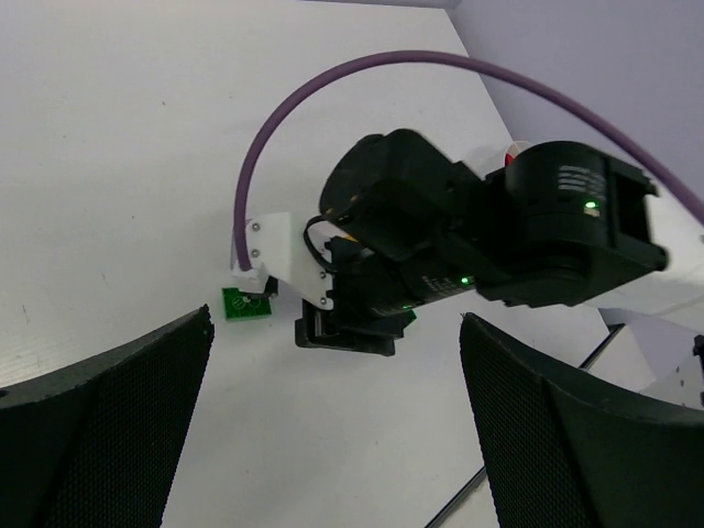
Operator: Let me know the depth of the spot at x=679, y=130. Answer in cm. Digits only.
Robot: 65.7
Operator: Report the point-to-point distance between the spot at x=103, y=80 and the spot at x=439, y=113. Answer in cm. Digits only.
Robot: 49.4
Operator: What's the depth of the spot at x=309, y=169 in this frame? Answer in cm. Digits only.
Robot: 54.4
